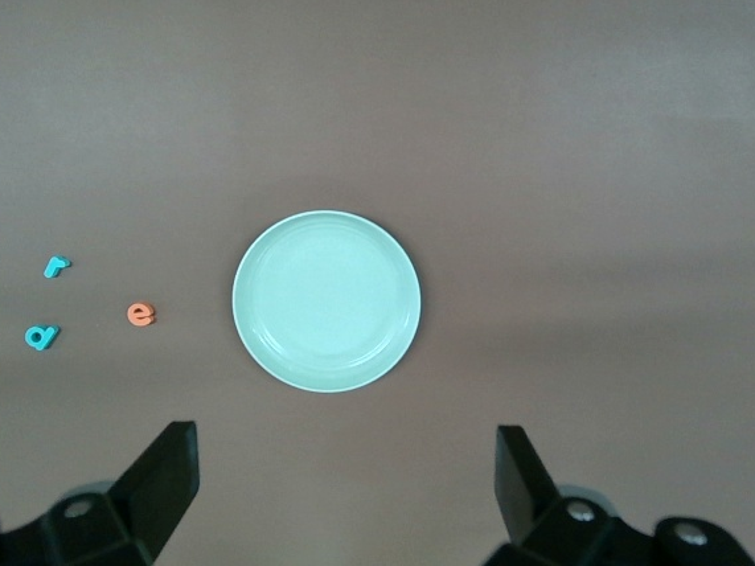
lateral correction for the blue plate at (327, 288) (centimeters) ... 4.9 left
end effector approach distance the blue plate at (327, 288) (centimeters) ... 39.5
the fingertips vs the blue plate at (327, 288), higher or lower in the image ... lower
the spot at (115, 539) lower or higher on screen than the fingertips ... lower
